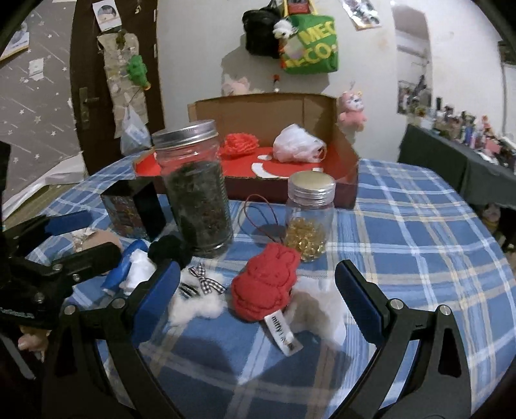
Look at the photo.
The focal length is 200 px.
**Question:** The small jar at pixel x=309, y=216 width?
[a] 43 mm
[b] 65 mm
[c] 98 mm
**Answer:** a

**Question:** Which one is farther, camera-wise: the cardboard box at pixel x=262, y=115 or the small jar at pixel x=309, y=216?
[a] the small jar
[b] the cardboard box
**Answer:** b

